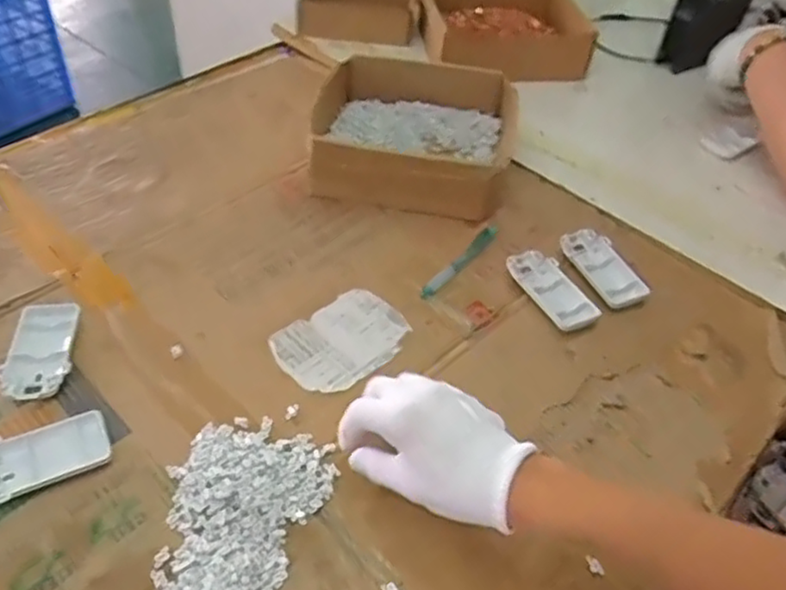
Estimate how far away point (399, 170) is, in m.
0.735
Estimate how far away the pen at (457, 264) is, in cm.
66.4
